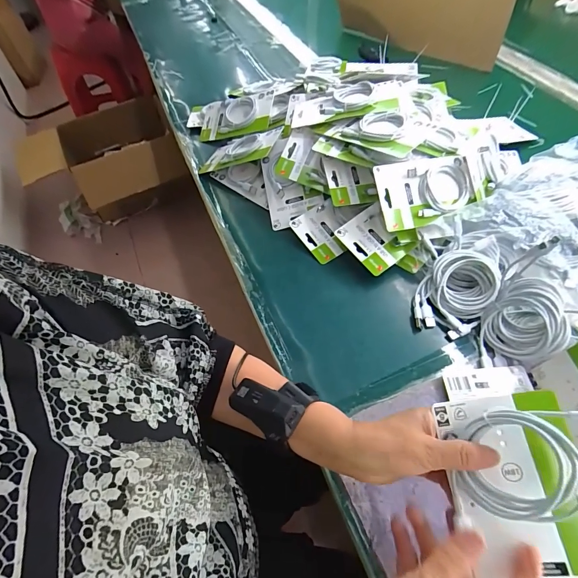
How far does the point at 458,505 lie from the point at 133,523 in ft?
0.828

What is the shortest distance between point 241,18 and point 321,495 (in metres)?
1.496

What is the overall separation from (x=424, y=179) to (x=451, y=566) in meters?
0.478

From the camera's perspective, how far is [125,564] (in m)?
0.165

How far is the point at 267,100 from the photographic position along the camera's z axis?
77.2cm

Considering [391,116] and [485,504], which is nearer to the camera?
[485,504]

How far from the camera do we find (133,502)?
0.193 m

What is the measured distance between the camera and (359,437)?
297 mm

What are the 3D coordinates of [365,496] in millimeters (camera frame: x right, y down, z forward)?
(86, 235, 365)

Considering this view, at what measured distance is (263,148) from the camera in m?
0.668

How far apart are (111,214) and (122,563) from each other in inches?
73.09

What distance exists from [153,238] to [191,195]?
327 mm

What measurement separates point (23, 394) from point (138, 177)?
1.588 meters

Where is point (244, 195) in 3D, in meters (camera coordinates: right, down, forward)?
(-0.090, -0.182, 0.689)

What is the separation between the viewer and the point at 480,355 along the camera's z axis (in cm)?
46.4

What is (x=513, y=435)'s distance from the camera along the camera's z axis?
29.0 cm

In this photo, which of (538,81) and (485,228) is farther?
(538,81)

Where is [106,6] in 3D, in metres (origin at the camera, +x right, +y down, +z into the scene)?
(-0.971, -1.478, 1.873)

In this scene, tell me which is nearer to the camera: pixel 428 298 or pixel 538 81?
pixel 428 298

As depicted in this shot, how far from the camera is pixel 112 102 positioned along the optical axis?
218.4cm

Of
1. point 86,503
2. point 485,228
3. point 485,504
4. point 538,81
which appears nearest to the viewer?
point 86,503

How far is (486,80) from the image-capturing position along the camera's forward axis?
910 millimetres

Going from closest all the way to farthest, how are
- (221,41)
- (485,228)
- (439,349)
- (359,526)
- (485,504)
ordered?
(485,504) < (359,526) < (439,349) < (485,228) < (221,41)
